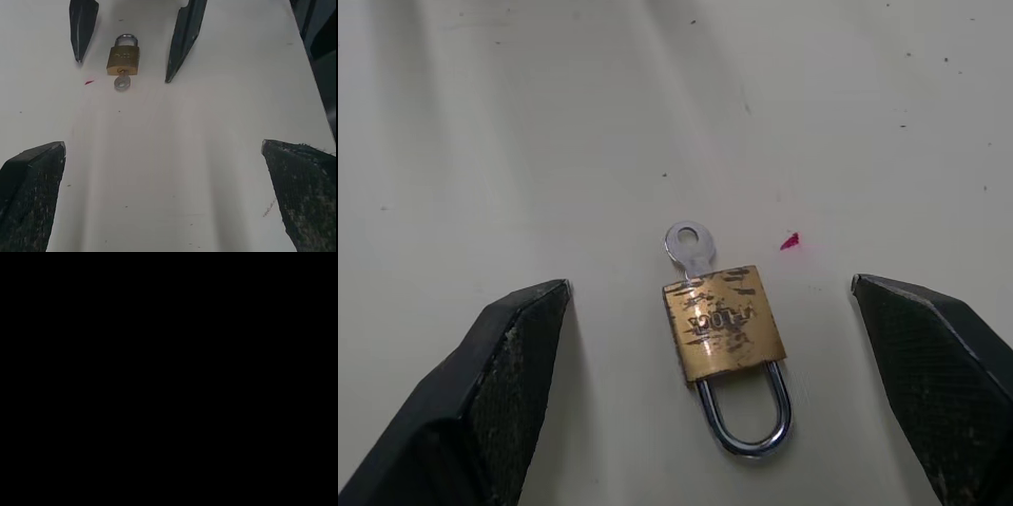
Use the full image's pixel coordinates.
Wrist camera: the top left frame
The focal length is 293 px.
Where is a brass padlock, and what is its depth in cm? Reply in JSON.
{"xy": [123, 57], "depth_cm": 21.8}
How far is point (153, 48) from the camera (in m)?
0.229
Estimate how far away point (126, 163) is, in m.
0.179
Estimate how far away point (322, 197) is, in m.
0.071
